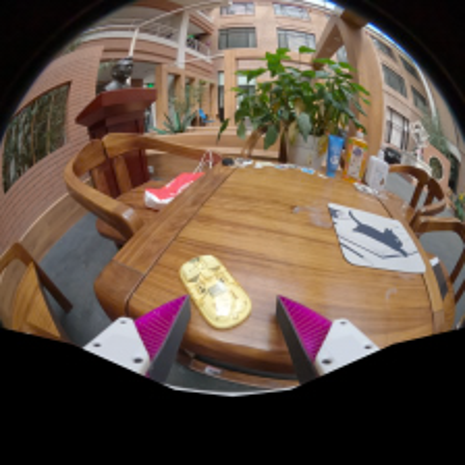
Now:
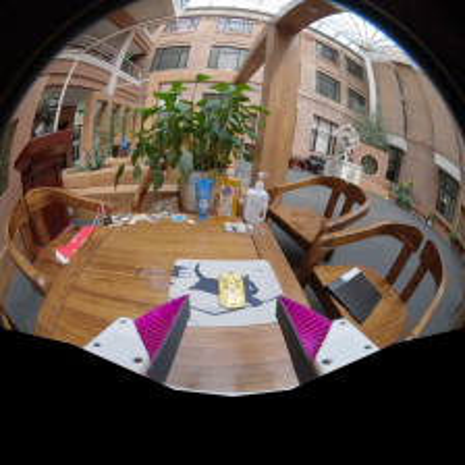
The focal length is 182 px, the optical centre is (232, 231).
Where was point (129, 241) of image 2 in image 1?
[265, 181]
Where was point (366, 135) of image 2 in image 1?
[432, 137]
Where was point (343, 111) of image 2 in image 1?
[411, 107]
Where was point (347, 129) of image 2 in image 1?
[418, 127]
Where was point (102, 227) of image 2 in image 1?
[222, 167]
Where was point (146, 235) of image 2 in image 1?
[282, 178]
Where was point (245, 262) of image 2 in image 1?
[384, 218]
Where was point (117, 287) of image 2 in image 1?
[270, 219]
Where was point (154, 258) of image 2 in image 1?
[303, 198]
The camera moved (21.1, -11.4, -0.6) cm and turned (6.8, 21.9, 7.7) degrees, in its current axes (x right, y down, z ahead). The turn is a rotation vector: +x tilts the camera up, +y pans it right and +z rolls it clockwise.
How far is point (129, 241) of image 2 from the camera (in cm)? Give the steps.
Same point in image 1: (265, 181)
Lens distortion: too large to triangulate
Estimated depth ≈ 51.7 cm
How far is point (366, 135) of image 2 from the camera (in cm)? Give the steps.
Same point in image 1: (432, 137)
Lens distortion: too large to triangulate
Estimated depth ≈ 532.6 cm
